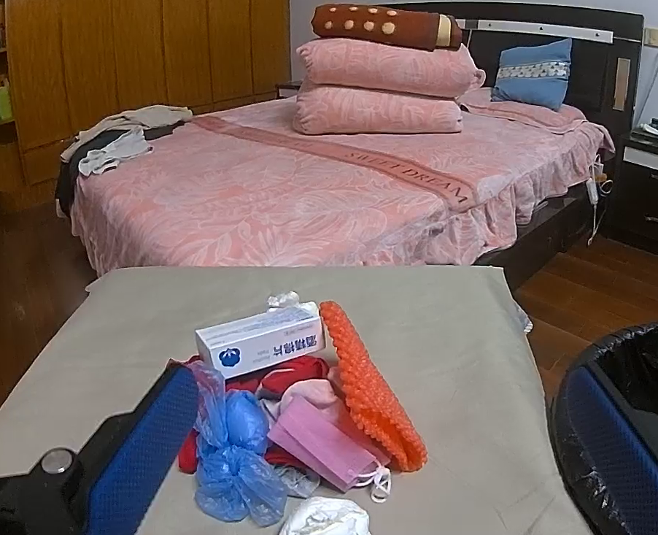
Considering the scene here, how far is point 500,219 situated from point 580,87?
4.039ft

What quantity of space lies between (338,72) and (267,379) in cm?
135.5

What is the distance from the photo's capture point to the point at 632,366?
1.382 feet

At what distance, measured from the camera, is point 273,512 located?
0.291m

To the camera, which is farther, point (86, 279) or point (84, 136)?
point (86, 279)

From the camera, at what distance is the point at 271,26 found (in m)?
3.402

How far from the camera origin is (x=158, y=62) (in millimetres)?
2926

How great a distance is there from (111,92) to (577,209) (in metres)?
3.014

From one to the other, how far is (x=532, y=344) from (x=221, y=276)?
3.136 ft

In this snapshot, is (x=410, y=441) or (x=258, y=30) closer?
(x=410, y=441)

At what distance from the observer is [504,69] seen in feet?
6.460

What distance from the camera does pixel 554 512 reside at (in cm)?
27.1

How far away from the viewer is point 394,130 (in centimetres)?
151.7

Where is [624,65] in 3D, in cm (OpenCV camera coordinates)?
(137.6, -95.6, 162.1)

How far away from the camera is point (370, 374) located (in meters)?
0.330

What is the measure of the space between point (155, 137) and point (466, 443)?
180.6 cm

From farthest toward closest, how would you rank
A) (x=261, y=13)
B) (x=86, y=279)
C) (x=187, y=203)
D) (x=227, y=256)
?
(x=261, y=13) → (x=86, y=279) → (x=187, y=203) → (x=227, y=256)

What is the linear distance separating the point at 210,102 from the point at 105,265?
2476 millimetres

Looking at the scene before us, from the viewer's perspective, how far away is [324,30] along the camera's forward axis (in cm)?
143.1

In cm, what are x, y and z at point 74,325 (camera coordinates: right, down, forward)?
(-34.9, 8.1, 53.7)

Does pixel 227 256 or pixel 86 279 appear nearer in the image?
pixel 227 256

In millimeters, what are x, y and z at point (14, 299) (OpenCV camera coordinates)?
(-1438, 162, 1670)

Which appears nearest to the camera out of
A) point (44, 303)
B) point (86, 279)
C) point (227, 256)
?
point (227, 256)
